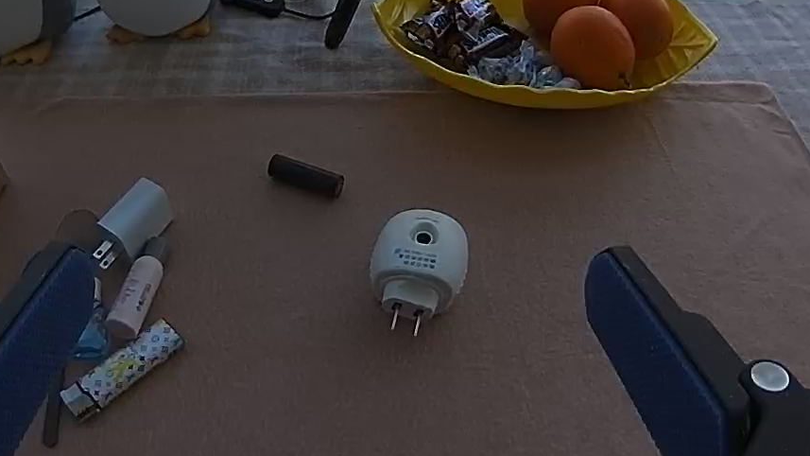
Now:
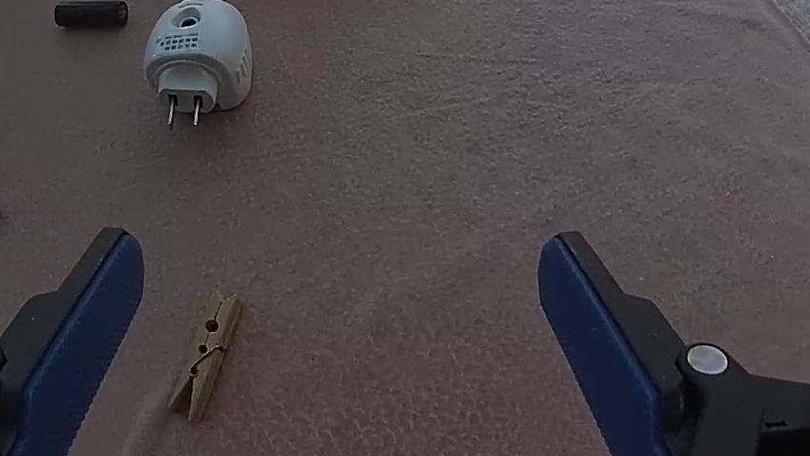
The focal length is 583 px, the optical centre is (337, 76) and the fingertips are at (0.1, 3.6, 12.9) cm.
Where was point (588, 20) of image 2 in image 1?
[737, 294]
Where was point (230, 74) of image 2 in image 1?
[452, 295]
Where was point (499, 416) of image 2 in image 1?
out of view
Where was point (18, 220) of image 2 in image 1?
[202, 360]
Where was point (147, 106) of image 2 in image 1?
[353, 292]
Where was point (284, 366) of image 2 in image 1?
out of view
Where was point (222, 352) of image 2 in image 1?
out of view
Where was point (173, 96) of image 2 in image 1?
[399, 304]
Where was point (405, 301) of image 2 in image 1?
out of view
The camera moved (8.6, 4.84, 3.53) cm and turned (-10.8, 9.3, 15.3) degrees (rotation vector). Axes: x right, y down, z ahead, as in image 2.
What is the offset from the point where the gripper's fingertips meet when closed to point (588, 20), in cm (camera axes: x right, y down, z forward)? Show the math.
Match in image 1: (737, 294)
Lens distortion: too large to triangulate
Depth by eye ~ 32.3 cm
Right of the camera ~ 14.9 cm
Down from the camera ~ -3.3 cm
From the fingertips = (right, down, depth) - fingertips = (14.9, -3.3, 32.3) - (0.1, 3.6, 12.9) = (14.8, -6.9, 19.4) cm
Between the fingers? no
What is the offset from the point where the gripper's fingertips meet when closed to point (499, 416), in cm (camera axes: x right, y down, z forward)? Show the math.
Match in image 1: out of view, so can't triangulate
Depth by eye ~ 20.0 cm
Right of the camera ~ 6.5 cm
Down from the camera ~ 13.7 cm
From the fingertips = (right, down, depth) - fingertips = (6.5, 13.7, 20.0) - (0.1, 3.6, 12.9) = (6.4, 10.1, 7.1) cm
Between the fingers? no
